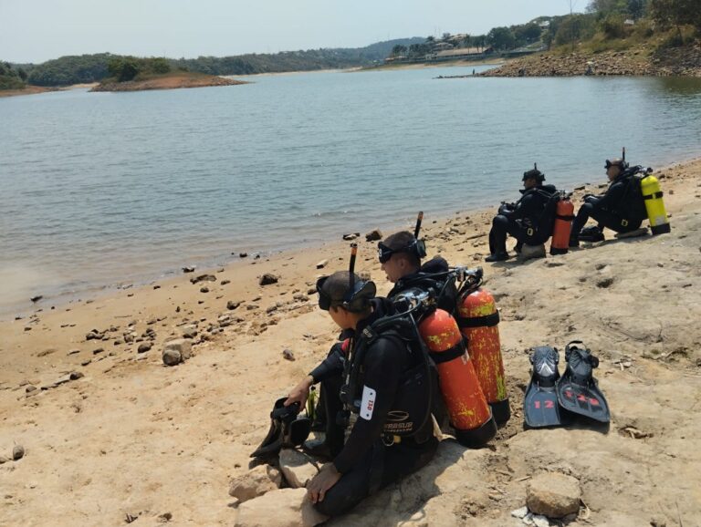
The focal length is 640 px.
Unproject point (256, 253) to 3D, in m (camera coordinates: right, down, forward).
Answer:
(-2.12, -0.21, 14.41)

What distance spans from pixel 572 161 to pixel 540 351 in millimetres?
18752

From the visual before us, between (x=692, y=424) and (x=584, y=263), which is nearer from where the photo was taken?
(x=692, y=424)

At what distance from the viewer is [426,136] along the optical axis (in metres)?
32.7

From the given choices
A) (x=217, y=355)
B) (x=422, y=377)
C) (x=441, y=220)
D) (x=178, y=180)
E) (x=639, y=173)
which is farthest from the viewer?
(x=178, y=180)

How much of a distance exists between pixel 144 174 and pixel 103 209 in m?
6.62

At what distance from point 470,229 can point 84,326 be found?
8.16 metres

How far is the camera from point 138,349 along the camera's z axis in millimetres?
8852

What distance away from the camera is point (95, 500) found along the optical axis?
206 inches

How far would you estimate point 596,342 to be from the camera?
6.17m

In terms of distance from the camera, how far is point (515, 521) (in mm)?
3854

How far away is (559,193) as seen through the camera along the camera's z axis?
1009 cm

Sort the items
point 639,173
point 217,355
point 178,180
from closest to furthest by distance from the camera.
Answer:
point 217,355 → point 639,173 → point 178,180

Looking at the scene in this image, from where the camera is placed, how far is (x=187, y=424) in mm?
6348

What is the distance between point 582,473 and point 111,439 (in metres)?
4.37

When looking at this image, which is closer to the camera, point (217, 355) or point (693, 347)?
point (693, 347)

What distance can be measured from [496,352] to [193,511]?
2.58 m

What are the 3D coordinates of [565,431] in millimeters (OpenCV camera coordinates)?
(1566, 1226, 4688)

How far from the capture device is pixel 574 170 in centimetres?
2156

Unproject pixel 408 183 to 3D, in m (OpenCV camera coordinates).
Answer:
(1.90, -2.61, 21.05)

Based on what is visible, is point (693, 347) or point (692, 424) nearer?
point (692, 424)

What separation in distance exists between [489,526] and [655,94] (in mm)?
45764

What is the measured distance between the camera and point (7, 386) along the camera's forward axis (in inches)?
330
